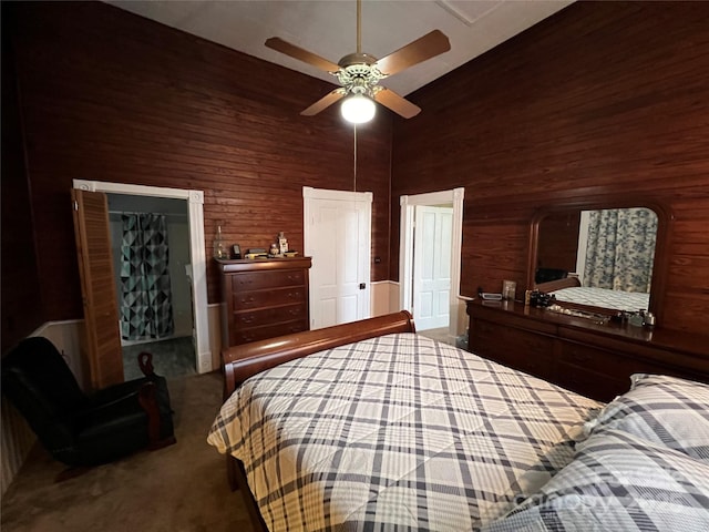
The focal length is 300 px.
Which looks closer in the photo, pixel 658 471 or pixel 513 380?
pixel 658 471

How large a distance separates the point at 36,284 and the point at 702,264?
5.03 m

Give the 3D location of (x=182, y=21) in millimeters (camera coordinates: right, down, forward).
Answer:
(-1618, -2294, 2801)

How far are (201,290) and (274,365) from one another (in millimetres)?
1831

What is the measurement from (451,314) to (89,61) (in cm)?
441

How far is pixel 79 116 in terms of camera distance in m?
2.59

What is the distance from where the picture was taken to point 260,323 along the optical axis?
3137mm

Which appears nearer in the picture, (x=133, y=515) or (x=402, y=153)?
(x=133, y=515)

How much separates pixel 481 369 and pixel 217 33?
3782 mm

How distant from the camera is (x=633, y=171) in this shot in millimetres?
2312

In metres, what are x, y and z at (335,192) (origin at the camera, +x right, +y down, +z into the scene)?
(-0.26, -0.99, 4.01)

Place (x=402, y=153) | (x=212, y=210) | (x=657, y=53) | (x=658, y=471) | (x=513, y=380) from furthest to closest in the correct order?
(x=402, y=153)
(x=212, y=210)
(x=657, y=53)
(x=513, y=380)
(x=658, y=471)

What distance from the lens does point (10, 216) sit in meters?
2.14

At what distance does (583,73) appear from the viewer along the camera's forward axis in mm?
2531

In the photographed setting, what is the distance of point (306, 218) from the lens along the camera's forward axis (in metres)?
3.82

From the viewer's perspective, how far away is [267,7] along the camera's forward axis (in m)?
2.57

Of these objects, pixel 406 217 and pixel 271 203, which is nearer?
pixel 271 203

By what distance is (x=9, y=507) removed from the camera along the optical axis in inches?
66.6

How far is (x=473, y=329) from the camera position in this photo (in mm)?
3037

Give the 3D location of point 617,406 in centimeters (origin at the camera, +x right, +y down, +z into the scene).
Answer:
(94, 50, 107)

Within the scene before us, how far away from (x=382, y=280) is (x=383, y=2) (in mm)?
3234

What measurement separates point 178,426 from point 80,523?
0.83m

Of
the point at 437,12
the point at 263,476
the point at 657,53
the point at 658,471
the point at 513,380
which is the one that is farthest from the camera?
the point at 437,12
